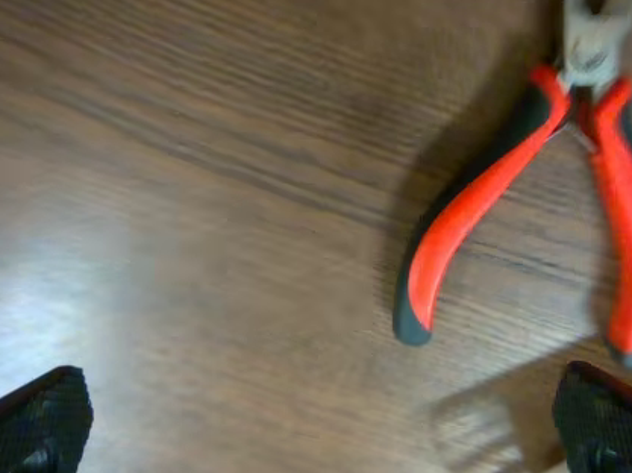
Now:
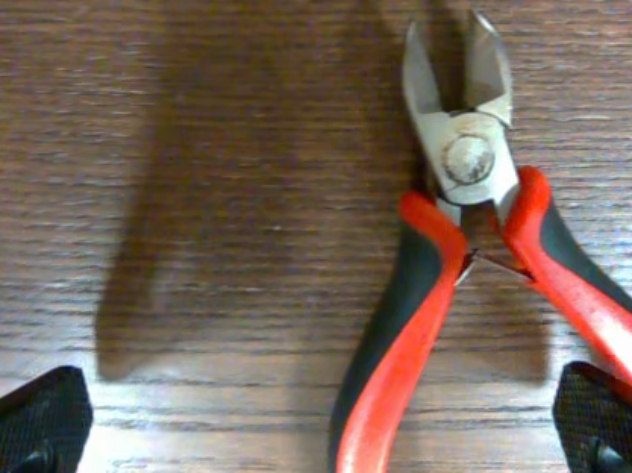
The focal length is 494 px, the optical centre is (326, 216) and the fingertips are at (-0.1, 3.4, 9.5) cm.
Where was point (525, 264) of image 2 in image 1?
[596, 140]
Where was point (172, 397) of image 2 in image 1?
[303, 173]
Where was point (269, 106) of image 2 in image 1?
out of view
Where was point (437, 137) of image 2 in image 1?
[578, 28]
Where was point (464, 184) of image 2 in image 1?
[579, 69]
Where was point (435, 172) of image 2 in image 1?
[564, 54]
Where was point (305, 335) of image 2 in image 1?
[420, 157]
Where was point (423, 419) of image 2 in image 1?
[476, 249]
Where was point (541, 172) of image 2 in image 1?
[629, 82]
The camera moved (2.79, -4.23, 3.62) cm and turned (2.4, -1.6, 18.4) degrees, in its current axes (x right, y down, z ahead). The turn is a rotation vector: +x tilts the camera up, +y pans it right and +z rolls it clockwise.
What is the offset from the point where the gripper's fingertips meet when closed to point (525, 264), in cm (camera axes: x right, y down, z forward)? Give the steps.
Match in image 1: (596, 140)
Lens distortion: small
Corrected for the turn = (596, 140) rotated by (-2.4, 1.6, -18.4) degrees = (576, 76)
Parallax in y = 76 − 264 = -188 px
Pixels from centre = 76 − 216 = -140 px
Depth = (focal length × move down − pixels from centre × move ahead) ÷ parallax = (494 × (-4.23) − (-140) × 3.62) ÷ (-188) = (-2089.62 − (-506.8)) ÷ (-188) = -1582.82 ÷ (-188) = 8.4 cm
Right of the camera = (x − centre x) × depth ÷ focal length = (525 − 326) × 8.4 ÷ 494 = 3.4 cm
Down from the camera = (y − centre y) × depth ÷ focal length = (264 − 216) × 8.4 ÷ 494 = 0.8 cm
From the fingertips = (right, down, depth) − fingertips = (3.4, 0.8, 8.4) − (-0.1, 3.4, 9.5) = (3.5, -2.6, -1.1) cm
Would closing now pinch that exact spot? no
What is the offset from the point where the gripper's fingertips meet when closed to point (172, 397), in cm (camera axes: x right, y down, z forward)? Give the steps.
Match in image 1: (303, 173)
Lens distortion: small
Corrected for the turn = (303, 173) rotated by (-2.4, 1.6, -18.4) degrees = (308, 201)
Parallax in y = 201 − 397 = -196 px
Pixels from centre = 201 − 216 = -15 px
Depth = (focal length × move down − pixels from centre × move ahead) ÷ parallax = (494 × (-4.23) − (-15) × 3.62) ÷ (-196) = (-2089.62 − (-54.3)) ÷ (-196) = -2035.32 ÷ (-196) = 10.4 cm
Right of the camera = (x − centre x) × depth ÷ focal length = (172 − 326) × 10.4 ÷ 494 = -3.2 cm
Down from the camera = (y − centre y) × depth ÷ focal length = (397 − 216) × 10.4 ÷ 494 = 3.8 cm
From the fingertips = (right, down, depth) − fingertips = (-3.2, 3.8, 10.4) − (-0.1, 3.4, 9.5) = (-3.1, 0.4, 0.9) cm
Would closing now pinch that exact spot? maybe
